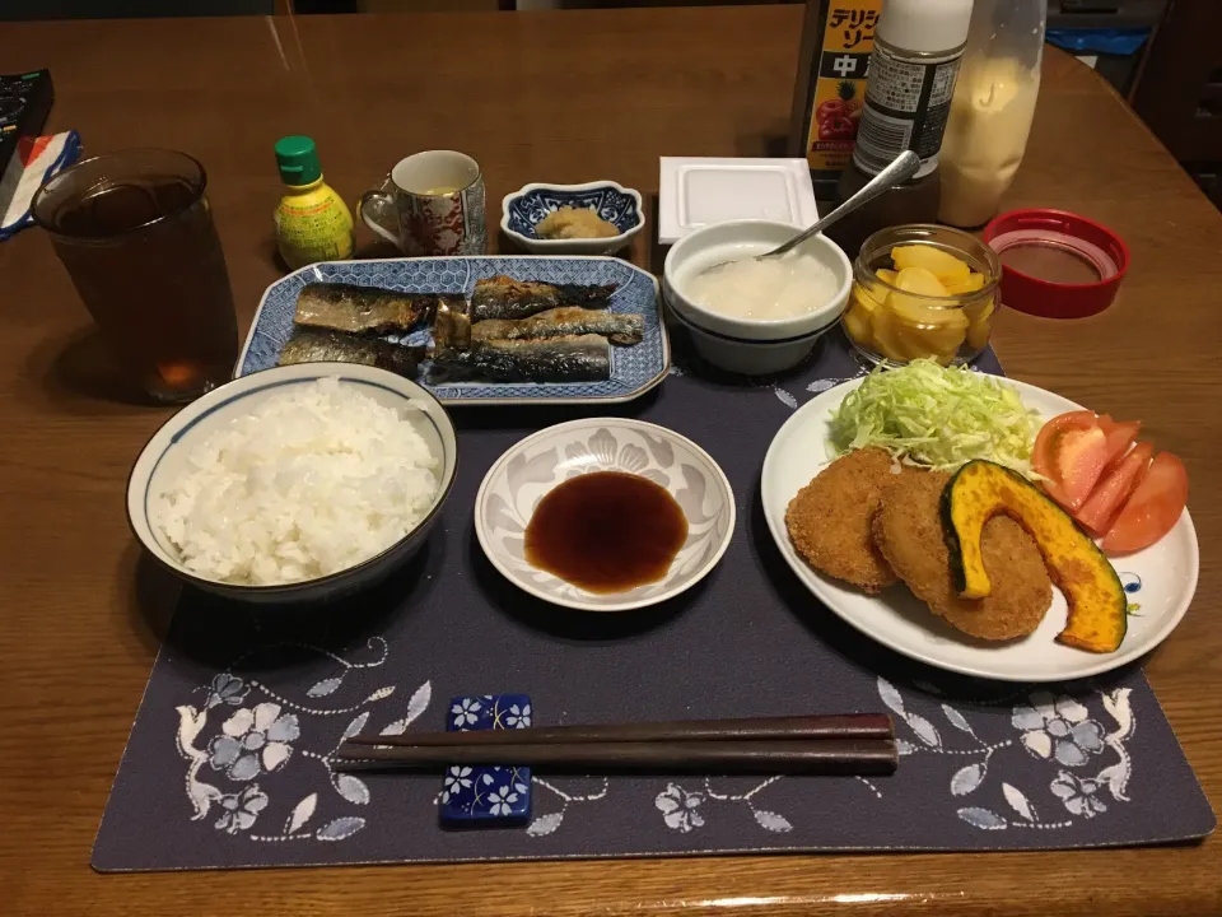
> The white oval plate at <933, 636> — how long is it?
I'd put the white oval plate at <933, 636> at 17.6 centimetres.
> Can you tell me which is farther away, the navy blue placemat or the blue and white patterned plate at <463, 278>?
The blue and white patterned plate is further away.
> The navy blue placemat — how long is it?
I'd put the navy blue placemat at 40.2 centimetres.
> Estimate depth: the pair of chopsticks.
Roughly 40.9 centimetres.
